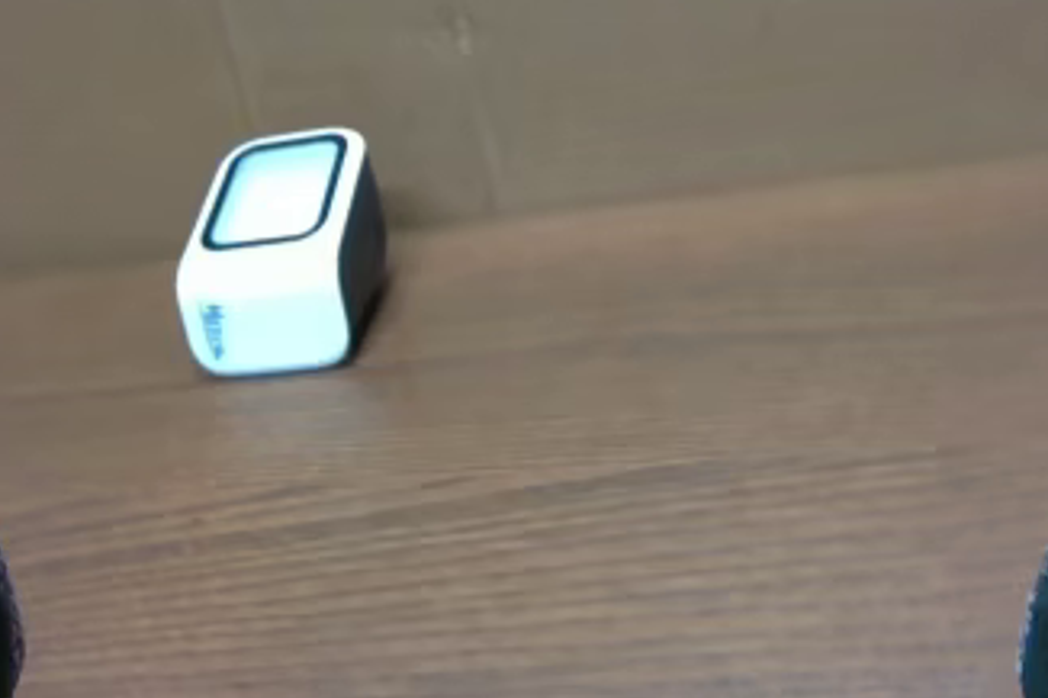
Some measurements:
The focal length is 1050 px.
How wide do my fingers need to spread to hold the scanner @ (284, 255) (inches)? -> I'd put it at 4.3 in.
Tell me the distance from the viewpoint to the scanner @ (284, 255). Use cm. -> Close to 52.6 cm.
